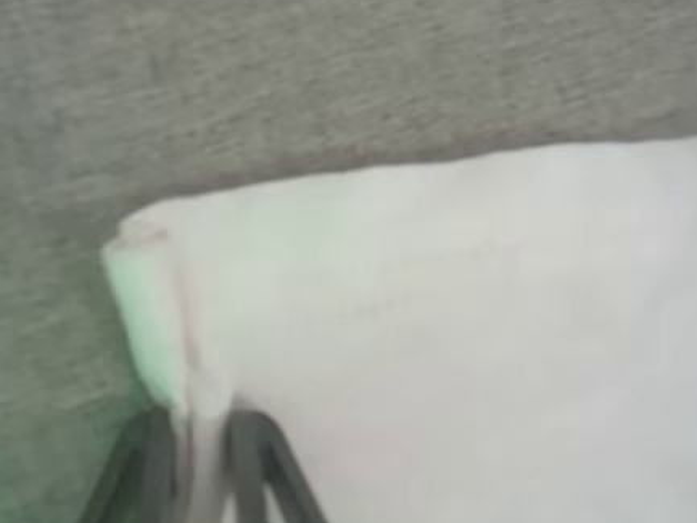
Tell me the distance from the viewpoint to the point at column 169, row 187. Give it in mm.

Roughly 98 mm from the viewpoint.

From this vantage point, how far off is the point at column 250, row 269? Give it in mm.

Depth: 99 mm.

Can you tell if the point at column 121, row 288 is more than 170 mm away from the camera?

No.

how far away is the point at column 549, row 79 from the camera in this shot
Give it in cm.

Roughly 12.6 cm.

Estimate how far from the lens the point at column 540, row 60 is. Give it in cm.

Roughly 12.6 cm.

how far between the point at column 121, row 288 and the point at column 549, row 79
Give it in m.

About 0.072 m.

